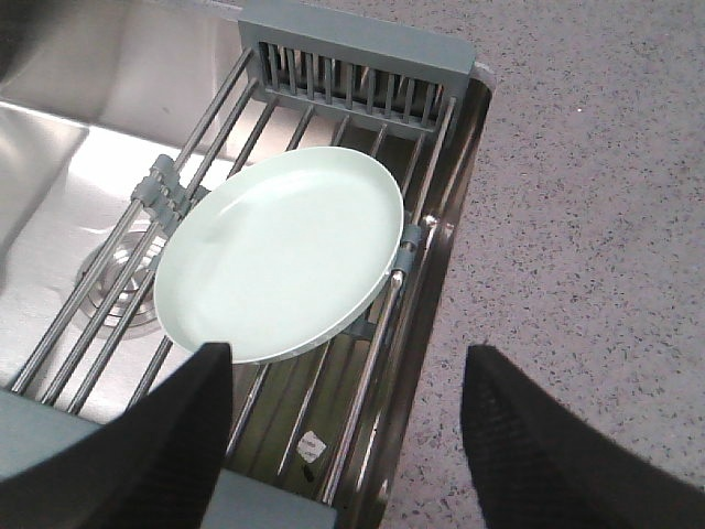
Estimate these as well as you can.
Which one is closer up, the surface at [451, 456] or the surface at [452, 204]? The surface at [451, 456].
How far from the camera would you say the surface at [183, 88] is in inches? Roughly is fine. 21 inches.
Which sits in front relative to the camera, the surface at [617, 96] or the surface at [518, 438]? The surface at [518, 438].
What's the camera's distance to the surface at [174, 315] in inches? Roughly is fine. 14 inches.
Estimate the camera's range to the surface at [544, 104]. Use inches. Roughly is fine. 16 inches.
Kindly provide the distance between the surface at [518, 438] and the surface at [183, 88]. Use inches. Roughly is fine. 20 inches.
